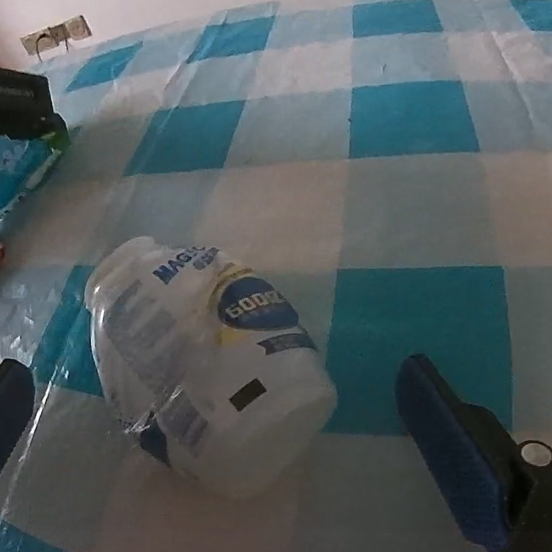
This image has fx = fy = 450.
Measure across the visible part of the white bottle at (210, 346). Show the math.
True span: about 5.6 cm
Opposite edges: (129, 432), (270, 284)
Span in pixels = sqrt((270 - 129)^2 + (432 - 284)^2) = 204 px
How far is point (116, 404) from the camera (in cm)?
12.1
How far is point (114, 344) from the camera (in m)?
0.126
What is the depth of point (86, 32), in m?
1.492
